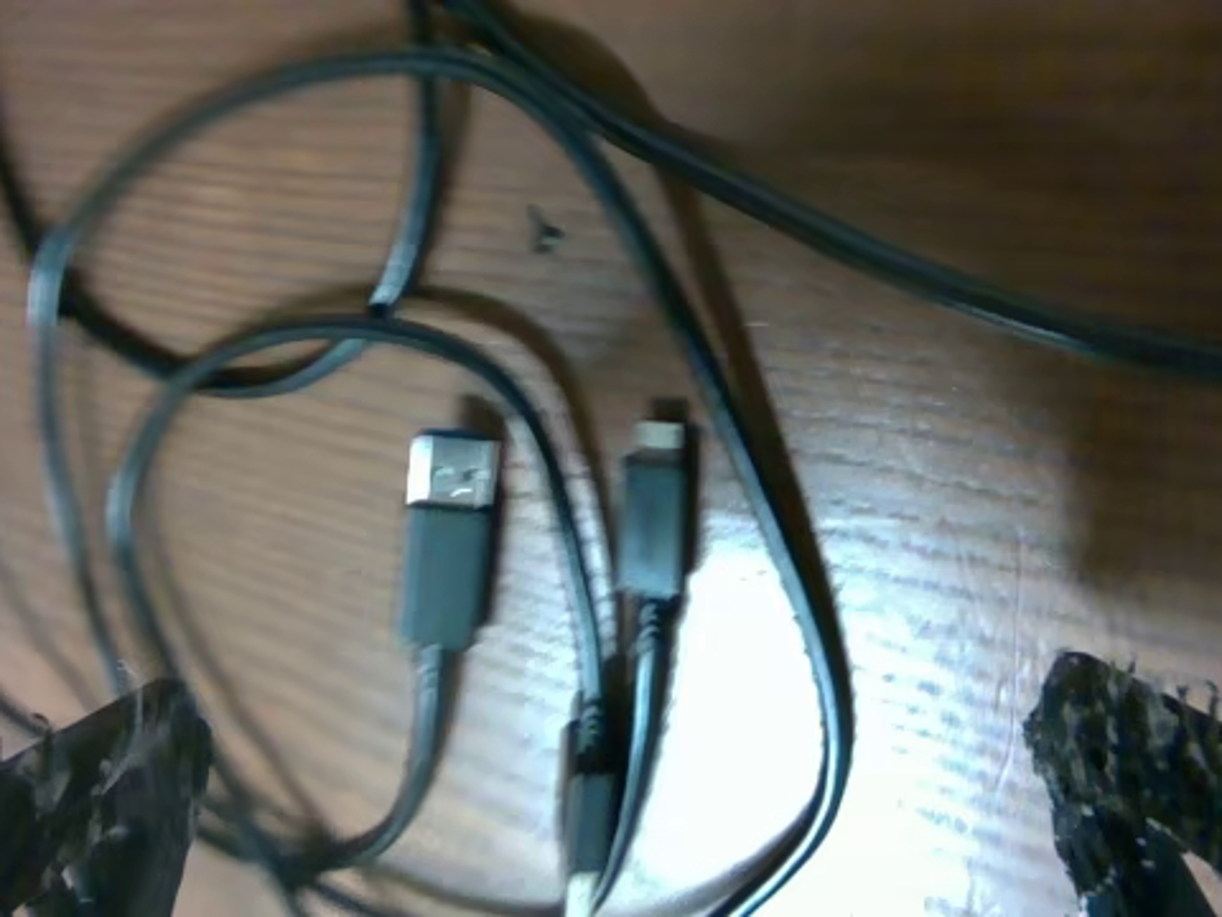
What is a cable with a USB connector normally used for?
It is normally used to charge electronic devices or to transfer data between them.
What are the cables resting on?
The cables are resting on a brown surface with a wood-grain pattern.
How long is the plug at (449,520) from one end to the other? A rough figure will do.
about 4cm
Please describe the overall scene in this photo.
Several dark cables lie in loose loops across a brown wood-grain surface, with some of their connectors visible near the middle and bottom. A bright reflection shines on the lower part of the surface. Dark, rough-looking gripper tips appear at the lower left and lower right edges.
